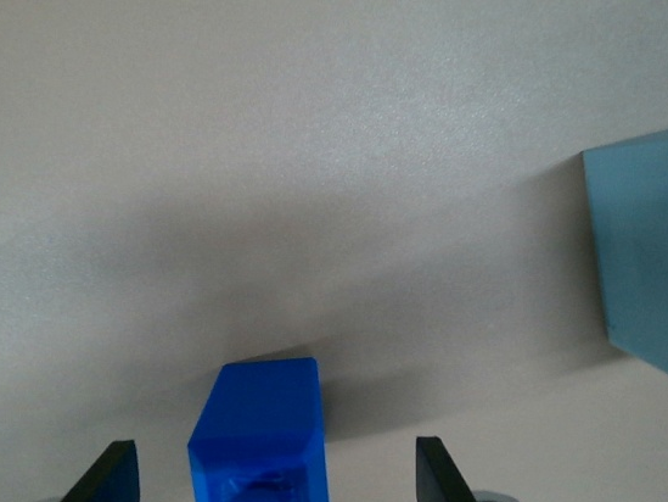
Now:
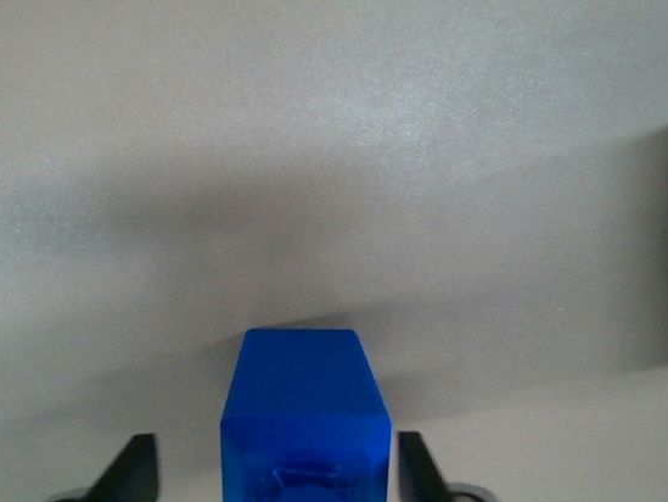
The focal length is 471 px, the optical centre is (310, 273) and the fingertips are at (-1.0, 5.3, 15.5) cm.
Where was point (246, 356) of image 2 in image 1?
[218, 387]
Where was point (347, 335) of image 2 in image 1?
[306, 363]
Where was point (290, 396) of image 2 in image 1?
[245, 419]
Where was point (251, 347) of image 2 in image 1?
[223, 380]
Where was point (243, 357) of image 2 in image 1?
[216, 389]
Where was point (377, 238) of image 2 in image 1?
[331, 276]
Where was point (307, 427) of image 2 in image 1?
[255, 442]
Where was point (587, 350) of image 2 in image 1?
[519, 359]
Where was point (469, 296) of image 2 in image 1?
[410, 321]
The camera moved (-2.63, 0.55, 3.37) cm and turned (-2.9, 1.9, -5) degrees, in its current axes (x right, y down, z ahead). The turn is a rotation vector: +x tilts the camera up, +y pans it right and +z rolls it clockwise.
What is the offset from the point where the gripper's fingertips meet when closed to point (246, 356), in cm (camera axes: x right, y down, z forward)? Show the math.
Match in image 1: (218, 387)
Lens distortion: small
Corrected for the turn = (218, 387) rotated by (2.9, -1.9, 5) degrees = (194, 354)
Disparity in x = 194 - 246 = -52 px
Pixels from centre = 194 - 310 = -116 px
Depth = (focal length * move right - pixels from centre * move ahead) / disparity = (471 * (-2.63) - (-116) * 3.37) / (-52) = (-1238.73 - (-390.92)) / (-52) = -847.81 / (-52) = 16.3 cm
Right of the camera = (x - centre x) * depth / focal length = (246 - 310) * 16.3 / 471 = -2.2 cm
Down from the camera = (y - centre y) * depth / focal length = (356 - 273) * 16.3 / 471 = 2.9 cm
Offset = (right, down, depth) - fingertips = (-2.2, 2.9, 16.3) - (-1.0, 5.3, 15.5) = (-1.2, -2.4, 0.8) cm
Between the fingers? no
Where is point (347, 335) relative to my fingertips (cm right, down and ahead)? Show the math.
Match in image 1: (306, 363)
Lens distortion: small
Corrected for the turn = (306, 363) rotated by (2.9, -1.9, 5) degrees = (284, 337)
Disparity in x = 284 - 347 = -63 px
Pixels from centre = 284 - 310 = -26 px
Depth = (focal length * move right - pixels from centre * move ahead) / disparity = (471 * (-2.63) - (-26) * 3.37) / (-63) = (-1238.73 - (-87.62)) / (-63) = -1151.11 / (-63) = 18.3 cm
Right of the camera = (x - centre x) * depth / focal length = (347 - 310) * 18.3 / 471 = 1.4 cm
Down from the camera = (y - centre y) * depth / focal length = (335 - 273) * 18.3 / 471 = 2.4 cm
Offset = (right, down, depth) - fingertips = (1.4, 2.4, 18.3) - (-1.0, 5.3, 15.5) = (2.4, -2.9, 2.8) cm
Between the fingers? no
